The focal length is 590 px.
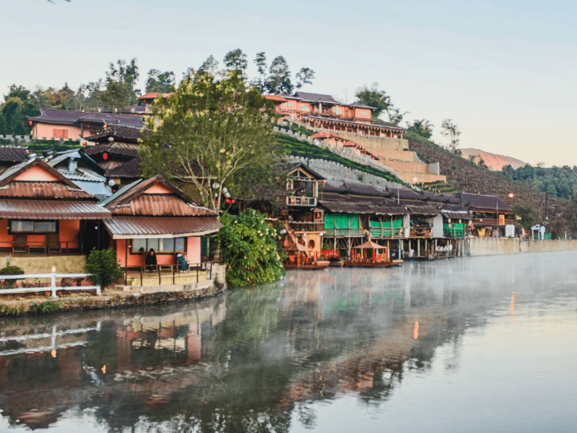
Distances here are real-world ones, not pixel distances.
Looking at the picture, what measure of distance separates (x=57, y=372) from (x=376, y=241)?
49.5 meters

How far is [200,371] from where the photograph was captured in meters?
16.3

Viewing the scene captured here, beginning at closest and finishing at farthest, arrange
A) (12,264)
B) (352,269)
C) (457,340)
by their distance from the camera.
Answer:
(457,340) < (12,264) < (352,269)

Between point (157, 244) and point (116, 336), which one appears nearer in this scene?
point (116, 336)

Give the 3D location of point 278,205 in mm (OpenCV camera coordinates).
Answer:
(-855, -956, 49969)

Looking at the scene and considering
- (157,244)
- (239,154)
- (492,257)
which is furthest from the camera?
(492,257)

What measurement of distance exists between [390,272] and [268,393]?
3665 cm

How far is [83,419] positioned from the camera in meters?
12.6

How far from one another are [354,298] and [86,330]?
15.8m

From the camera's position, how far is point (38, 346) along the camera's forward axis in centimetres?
1894

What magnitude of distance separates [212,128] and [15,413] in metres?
23.6

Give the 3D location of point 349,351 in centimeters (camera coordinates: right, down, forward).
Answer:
(196, 434, 1892)

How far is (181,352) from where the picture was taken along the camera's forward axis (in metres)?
18.6

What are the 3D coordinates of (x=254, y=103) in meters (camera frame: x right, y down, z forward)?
(-2.09, -6.84, 35.78)

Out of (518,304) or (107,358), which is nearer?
(107,358)

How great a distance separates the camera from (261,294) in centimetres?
3228

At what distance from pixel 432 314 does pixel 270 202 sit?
2345 centimetres

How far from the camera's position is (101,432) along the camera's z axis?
39.2ft

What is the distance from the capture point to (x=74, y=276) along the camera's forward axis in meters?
24.9

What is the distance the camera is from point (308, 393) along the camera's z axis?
1441cm

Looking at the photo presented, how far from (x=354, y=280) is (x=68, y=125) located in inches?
1915

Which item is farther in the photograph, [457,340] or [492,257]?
[492,257]

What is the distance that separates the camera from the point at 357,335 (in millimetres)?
21703
